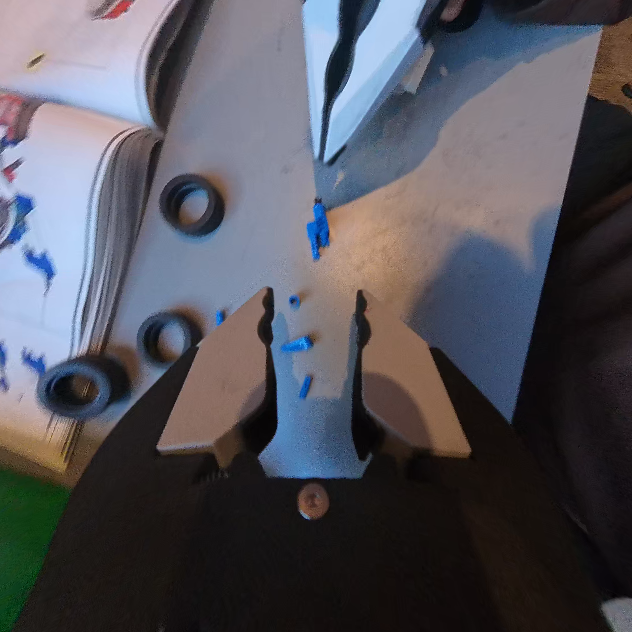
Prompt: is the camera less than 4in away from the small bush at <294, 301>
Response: no

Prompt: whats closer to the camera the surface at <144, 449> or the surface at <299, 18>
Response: the surface at <144, 449>

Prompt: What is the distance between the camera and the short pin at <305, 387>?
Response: 7.2in

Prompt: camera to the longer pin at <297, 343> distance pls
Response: 7.2in

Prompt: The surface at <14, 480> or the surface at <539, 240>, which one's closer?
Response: the surface at <539, 240>

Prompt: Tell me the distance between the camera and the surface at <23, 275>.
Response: 7.3in

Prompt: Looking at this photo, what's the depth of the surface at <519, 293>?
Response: 6.8in

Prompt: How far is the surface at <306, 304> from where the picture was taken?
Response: 7.4in

